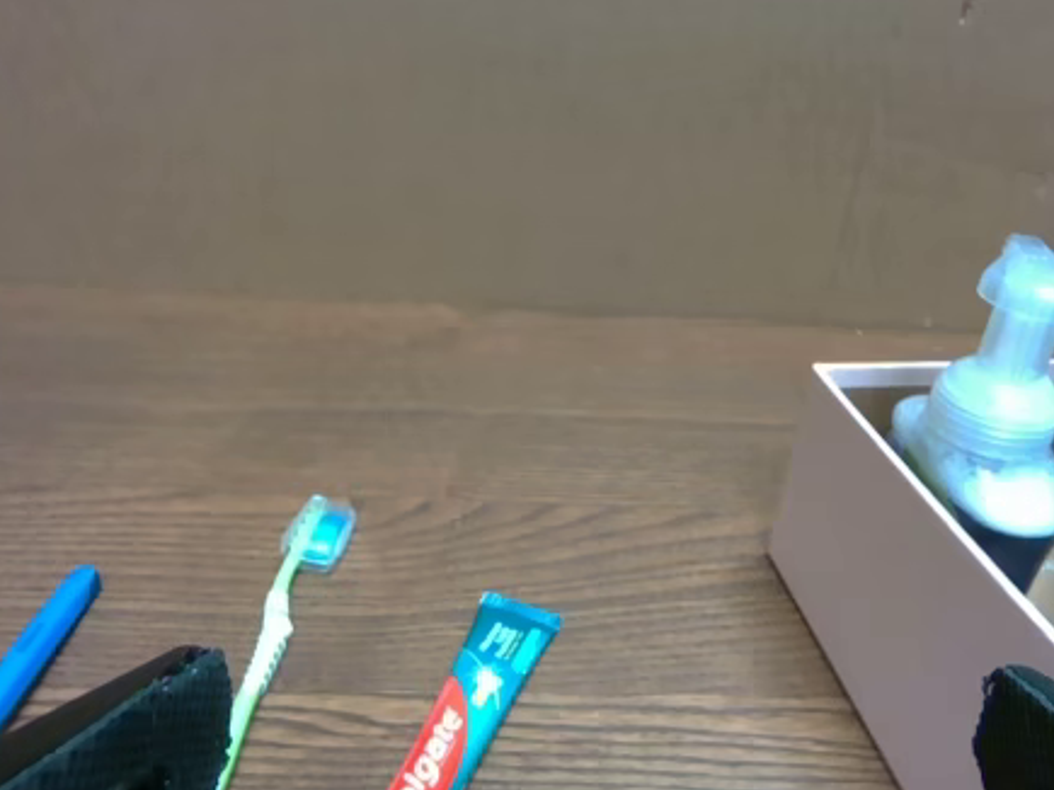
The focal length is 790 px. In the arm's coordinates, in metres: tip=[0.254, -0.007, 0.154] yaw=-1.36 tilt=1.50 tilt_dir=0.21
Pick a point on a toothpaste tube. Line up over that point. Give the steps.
Toothpaste tube: at (514, 628)
Where the gripper would land: below the image
Gap right in the image: about -0.020 m
Gap up in the image: about 0.164 m
Image right, in the arm's axes = (cos(yaw), sin(yaw)) = (cos(-1.36), sin(-1.36)) = (0.209, -0.978)
Image up, in the arm's axes = (-sin(yaw), cos(yaw)) = (0.978, 0.209)
Move = gap right * image right + gap up * image up = -0.020 * (0.209, -0.978) + 0.164 * (0.978, 0.209) = (0.156, 0.054) m
New position = tip + move = (0.254, -0.007) + (0.156, 0.054) = (0.410, 0.047) m
Length of the move = sqrt(0.156^2 + 0.054^2) = 0.165 m
Lined up to begin with (within 0.02 m)? 0.165 >= 0.02, so no
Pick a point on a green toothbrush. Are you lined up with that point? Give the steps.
Green toothbrush: at (321, 527)
Where the gripper would land: below the image
Gap right in the image: about -0.114 m
Gap up in the image: about 0.219 m
Image right, in the arm's axes = (cos(yaw), sin(yaw)) = (cos(-1.36), sin(-1.36)) = (0.209, -0.978)
Image up, in the arm's axes = (-sin(yaw), cos(yaw)) = (0.978, 0.209)
Move = gap right * image right + gap up * image up = -0.114 * (0.209, -0.978) + 0.219 * (0.978, 0.209) = (0.190, 0.157) m
New position = tip + move = (0.254, -0.007) + (0.190, 0.157) = (0.444, 0.150) m
Length of the move = sqrt(0.190^2 + 0.157^2) = 0.246 m
Lined up (within 0.02 m)? 0.246 >= 0.02, so no
